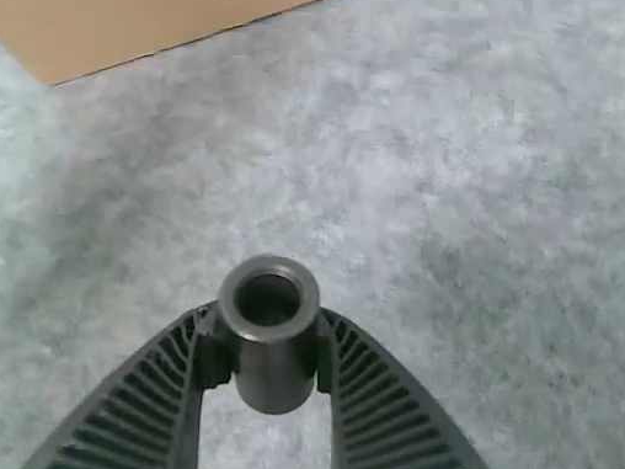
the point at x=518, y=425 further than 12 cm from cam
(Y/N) Y.
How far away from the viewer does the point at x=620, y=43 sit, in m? About 0.25 m.
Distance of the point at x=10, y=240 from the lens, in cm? About 27 cm.
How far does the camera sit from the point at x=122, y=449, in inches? About 3 in.
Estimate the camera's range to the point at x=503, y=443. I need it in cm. About 20 cm.
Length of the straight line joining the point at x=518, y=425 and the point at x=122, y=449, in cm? About 16 cm.
